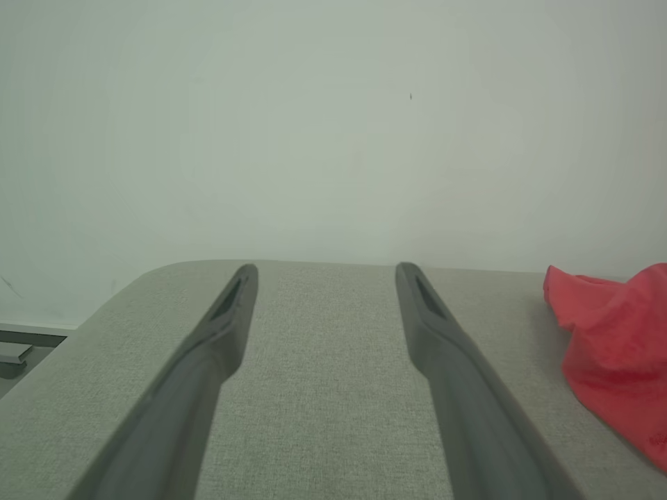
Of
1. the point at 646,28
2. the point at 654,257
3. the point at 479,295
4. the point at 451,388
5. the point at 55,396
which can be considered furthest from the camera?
the point at 654,257

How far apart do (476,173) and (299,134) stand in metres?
0.328

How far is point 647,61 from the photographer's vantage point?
0.558 meters

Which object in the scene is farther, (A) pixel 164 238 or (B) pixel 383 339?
(A) pixel 164 238

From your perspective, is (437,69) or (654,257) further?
(654,257)

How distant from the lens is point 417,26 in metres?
0.550

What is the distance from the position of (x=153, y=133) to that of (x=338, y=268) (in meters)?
0.430

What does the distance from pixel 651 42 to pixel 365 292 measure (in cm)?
63.5

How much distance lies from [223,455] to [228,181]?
0.509 meters

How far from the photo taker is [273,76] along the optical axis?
1.895 ft

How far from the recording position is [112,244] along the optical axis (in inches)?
27.15

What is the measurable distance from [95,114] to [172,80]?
0.539 ft

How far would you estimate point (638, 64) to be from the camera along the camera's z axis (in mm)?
560

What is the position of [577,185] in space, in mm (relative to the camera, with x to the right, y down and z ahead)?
(449, -120, 629)

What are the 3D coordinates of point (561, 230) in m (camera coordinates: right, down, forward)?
(0.443, -0.037, 0.661)

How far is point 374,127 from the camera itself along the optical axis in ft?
1.974

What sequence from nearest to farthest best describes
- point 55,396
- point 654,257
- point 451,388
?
point 451,388, point 55,396, point 654,257

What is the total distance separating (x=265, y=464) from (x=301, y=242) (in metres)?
0.484

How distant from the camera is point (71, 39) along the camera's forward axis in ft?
1.835

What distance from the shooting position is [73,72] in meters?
0.577

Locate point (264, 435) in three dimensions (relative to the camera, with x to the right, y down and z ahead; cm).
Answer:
(-5.2, 14.0, 24.4)

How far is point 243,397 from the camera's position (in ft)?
0.894

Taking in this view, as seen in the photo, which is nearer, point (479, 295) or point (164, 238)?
point (479, 295)
